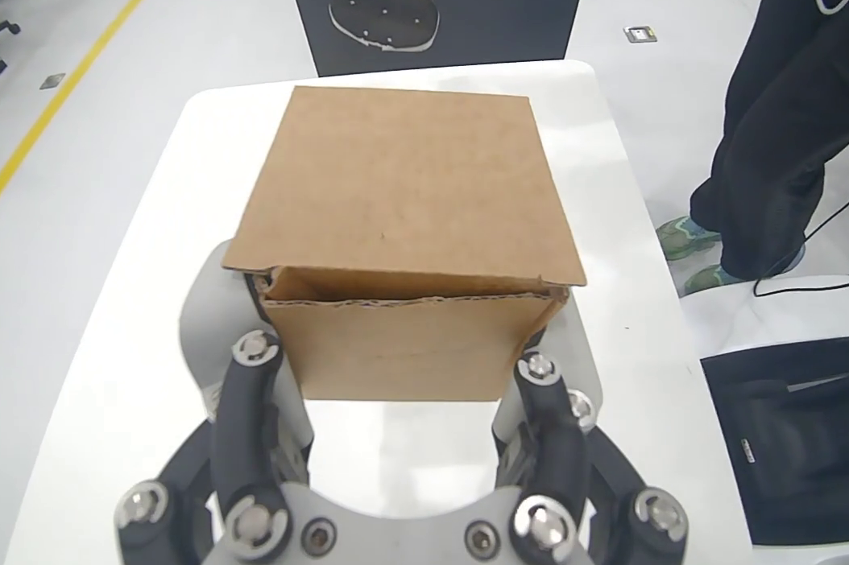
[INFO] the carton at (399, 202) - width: 0.08 m
